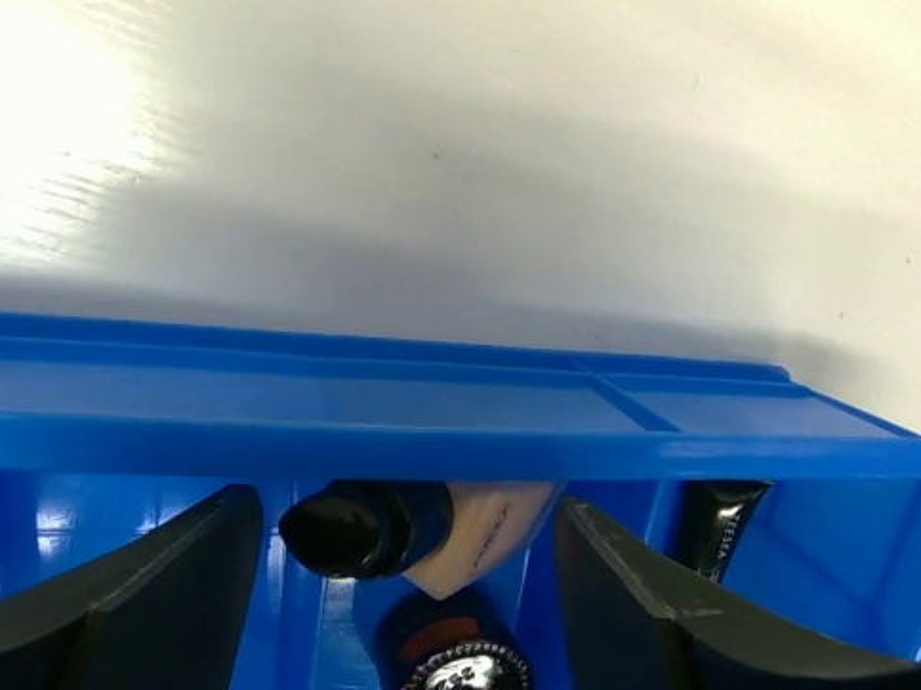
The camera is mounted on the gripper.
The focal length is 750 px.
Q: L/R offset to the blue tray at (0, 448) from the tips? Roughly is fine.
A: 6 centimeters left
